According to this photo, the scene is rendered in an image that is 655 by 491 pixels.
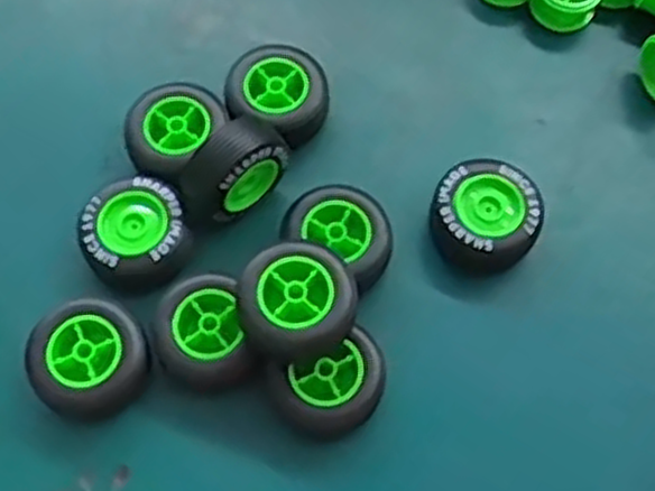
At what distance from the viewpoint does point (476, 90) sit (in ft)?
1.46

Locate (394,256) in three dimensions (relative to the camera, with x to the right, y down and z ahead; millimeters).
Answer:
(30, 5, 406)

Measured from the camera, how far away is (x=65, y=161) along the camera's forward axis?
1.426 ft

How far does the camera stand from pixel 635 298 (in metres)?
0.41

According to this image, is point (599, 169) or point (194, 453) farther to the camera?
point (599, 169)

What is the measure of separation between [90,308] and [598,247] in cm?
23.1

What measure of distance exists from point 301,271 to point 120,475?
0.11 m

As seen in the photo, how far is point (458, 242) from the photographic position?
398 mm

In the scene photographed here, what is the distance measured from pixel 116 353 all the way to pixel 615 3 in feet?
0.97

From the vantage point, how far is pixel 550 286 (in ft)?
1.35

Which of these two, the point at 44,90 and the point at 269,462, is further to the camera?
the point at 44,90

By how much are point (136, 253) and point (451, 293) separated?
142 mm

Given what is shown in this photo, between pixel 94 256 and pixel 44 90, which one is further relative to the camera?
pixel 44 90

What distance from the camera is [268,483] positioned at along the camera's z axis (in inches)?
15.02

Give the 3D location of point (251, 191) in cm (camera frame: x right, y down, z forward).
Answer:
(-3.4, -2.5, 40.5)

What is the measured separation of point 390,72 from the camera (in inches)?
17.44

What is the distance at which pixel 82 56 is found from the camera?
45.5 centimetres

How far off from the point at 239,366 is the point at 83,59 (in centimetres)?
18.5

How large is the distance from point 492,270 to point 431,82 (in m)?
0.10

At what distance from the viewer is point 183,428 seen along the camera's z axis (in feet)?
1.27

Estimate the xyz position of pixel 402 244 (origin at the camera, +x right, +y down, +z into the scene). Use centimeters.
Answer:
(3.4, 0.0, 40.8)
